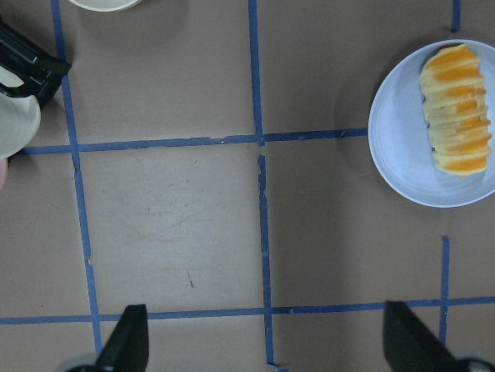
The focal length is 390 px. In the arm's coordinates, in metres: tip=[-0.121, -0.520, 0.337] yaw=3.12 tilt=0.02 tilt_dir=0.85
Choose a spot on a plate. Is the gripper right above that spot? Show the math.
Plate: pixel (397, 148)
Going straight down, the gripper lands at: (246, 183)
Offset right in the image ≈ 0.192 m
Offset up in the image ≈ 0.043 m
Image right, in the arm's axes = (cos(yaw), sin(yaw)) = (cos(3.12), sin(3.12)) = (-1.000, 0.022)
Image up, in the arm's axes = (-sin(yaw), cos(yaw)) = (-0.022, -1.000)
Move = offset right × image right + offset up × image up = 0.192 × (-1.000, 0.022) + 0.043 × (-0.022, -1.000) = (-0.193, -0.039) m
Goal = tip + move = (-0.121, -0.520) + (-0.193, -0.039) = (-0.314, -0.559) m
Distance to move = √((-0.193)² + (-0.039)²) = 0.197 m
Lined up (within 0.02 m)? 0.197 ≥ 0.02, so no
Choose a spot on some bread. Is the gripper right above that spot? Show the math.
Bread: pixel (457, 110)
Going straight down, the gripper lands at: (246, 183)
Offset right in the image ≈ 0.240 m
Offset up in the image ≈ 0.087 m
Image right, in the arm's axes = (cos(yaw), sin(yaw)) = (cos(3.12), sin(3.12)) = (-1.000, 0.022)
Image up, in the arm's axes = (-sin(yaw), cos(yaw)) = (-0.022, -1.000)
Move = offset right × image right + offset up × image up = 0.240 × (-1.000, 0.022) + 0.087 × (-0.022, -1.000) = (-0.242, -0.082) m
Goal = tip + move = (-0.121, -0.520) + (-0.242, -0.082) = (-0.363, -0.602) m
Distance to move = √((-0.242)² + (-0.082)²) = 0.256 m
Lined up (within 0.02 m)? 0.256 ≥ 0.02, so no
